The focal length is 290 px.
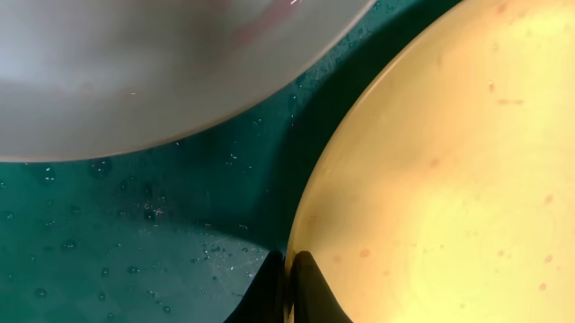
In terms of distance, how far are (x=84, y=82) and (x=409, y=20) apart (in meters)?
0.093

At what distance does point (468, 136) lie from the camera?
0.094m

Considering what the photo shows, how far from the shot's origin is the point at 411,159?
9.3cm

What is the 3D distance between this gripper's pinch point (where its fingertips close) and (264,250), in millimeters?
10

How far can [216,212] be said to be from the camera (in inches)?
3.73

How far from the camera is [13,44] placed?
7.4cm

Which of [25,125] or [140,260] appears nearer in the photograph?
[25,125]

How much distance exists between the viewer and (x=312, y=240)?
0.315 ft

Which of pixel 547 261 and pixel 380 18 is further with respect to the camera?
pixel 547 261

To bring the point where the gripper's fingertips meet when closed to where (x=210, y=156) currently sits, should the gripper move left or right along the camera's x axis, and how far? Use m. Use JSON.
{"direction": "left", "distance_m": 0.023}

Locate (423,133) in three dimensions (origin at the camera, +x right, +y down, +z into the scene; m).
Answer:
(0.042, -0.009, 0.091)

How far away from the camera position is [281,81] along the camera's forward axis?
7.1 centimetres

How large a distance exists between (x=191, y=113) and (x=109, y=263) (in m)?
0.061

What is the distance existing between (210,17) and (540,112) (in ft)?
0.352

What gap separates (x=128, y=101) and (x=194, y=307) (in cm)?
7.4

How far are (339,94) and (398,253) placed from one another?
59 millimetres

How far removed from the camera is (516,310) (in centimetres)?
11.9

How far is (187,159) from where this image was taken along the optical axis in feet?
0.290

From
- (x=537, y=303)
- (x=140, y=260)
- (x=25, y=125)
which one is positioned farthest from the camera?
(x=537, y=303)

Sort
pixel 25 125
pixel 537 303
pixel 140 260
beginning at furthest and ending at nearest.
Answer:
pixel 537 303
pixel 140 260
pixel 25 125

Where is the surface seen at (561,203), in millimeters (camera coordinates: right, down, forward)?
(101, 15, 107)

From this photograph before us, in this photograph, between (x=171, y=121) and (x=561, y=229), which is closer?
(x=171, y=121)

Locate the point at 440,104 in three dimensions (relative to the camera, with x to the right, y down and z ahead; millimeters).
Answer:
(47, -18, 89)

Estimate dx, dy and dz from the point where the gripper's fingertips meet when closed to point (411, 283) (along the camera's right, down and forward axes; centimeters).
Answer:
(4.6, 1.1, 1.2)

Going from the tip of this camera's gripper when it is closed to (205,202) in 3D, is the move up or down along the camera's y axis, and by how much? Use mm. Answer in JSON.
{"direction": "up", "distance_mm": 21}

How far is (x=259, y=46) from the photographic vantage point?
78mm

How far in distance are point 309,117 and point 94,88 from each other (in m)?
0.060
